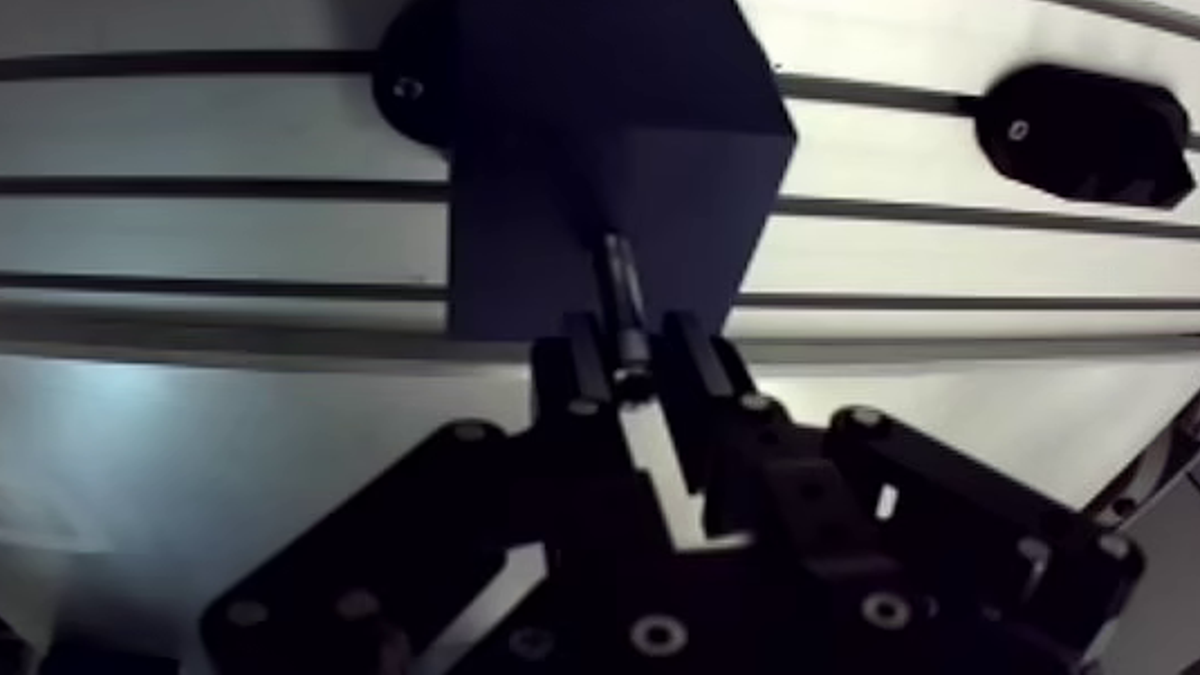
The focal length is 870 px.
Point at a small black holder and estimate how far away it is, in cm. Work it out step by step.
Position in the image: (575, 70)
Edge pixels: (443, 151), (795, 135)
Size in pixels = sqrt((795 - 443)^2 + (151 - 135)^2) = 352 px
Actual size: about 7.6 cm
Distance from the camera = focal length * actual size / size in pixels = 870 * 7.6 / 352 = 18.8 cm
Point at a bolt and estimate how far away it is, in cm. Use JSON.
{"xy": [882, 606], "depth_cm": 8.0}
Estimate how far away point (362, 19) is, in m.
0.234
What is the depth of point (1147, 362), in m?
0.349
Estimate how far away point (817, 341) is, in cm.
34.3
